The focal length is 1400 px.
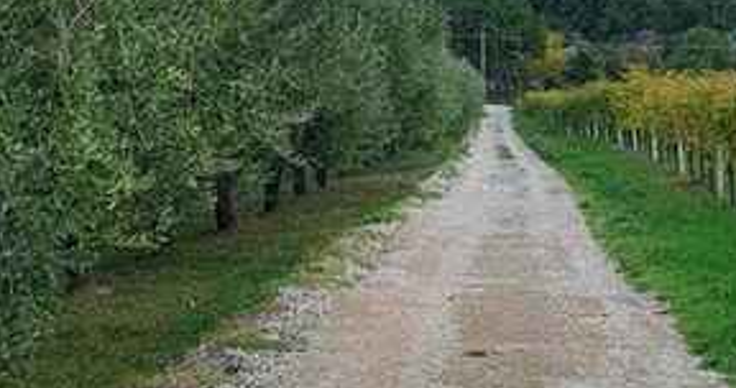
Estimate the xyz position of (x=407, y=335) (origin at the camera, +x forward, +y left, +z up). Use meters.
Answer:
(14.41, -0.41, -1.46)

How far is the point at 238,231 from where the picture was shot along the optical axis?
29.9 m

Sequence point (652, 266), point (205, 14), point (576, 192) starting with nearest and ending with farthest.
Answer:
1. point (205, 14)
2. point (652, 266)
3. point (576, 192)

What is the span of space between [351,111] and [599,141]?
150ft

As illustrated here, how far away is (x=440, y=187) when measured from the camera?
3993 cm

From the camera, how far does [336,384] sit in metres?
11.9

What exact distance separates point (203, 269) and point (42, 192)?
1330 cm

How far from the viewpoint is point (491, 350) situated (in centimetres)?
1333

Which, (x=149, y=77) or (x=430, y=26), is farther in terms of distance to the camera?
(x=430, y=26)

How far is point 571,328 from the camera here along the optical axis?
14.6m

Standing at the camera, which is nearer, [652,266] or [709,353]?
[709,353]

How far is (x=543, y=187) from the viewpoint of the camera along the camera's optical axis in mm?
40471

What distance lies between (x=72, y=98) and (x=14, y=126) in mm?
671

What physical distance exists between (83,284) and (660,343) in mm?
11034

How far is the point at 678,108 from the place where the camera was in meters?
40.9

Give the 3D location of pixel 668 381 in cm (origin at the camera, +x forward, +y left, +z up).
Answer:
(1161, -252, -158)

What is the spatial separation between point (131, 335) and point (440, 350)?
15.4ft

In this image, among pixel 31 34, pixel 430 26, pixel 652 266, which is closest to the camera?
pixel 31 34

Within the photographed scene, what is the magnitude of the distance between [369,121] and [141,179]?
2034 cm

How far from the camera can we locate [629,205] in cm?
3093

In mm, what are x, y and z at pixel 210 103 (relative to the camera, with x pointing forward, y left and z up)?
(16674, 1843, 1062)

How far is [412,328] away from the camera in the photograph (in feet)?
49.0

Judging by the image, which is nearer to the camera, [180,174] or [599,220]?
[180,174]
